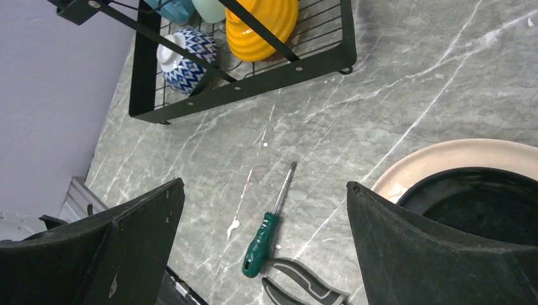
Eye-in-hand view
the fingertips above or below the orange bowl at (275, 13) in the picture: Below.
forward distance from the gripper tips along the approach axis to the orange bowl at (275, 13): 11.6 inches.
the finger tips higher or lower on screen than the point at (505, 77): Lower.
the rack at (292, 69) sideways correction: Right 1.1 inches.
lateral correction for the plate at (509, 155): Right.
